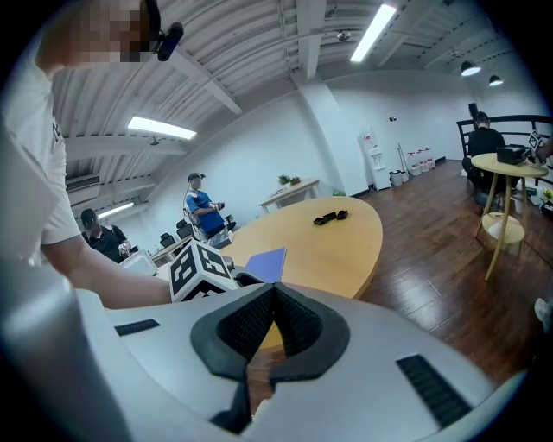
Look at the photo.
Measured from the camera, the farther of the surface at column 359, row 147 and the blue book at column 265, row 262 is the surface at column 359, row 147.
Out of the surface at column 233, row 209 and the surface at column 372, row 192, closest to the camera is the surface at column 372, row 192.
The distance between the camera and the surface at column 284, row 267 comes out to thirty-seven centimetres.
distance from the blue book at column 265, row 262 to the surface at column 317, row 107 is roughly two hundred ninety-two centimetres
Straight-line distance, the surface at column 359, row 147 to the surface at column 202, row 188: three hundred eighty-eight centimetres.
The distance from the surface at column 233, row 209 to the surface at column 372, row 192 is three hundred twenty-four centimetres.
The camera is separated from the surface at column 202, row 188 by three hundred thirteen centimetres.
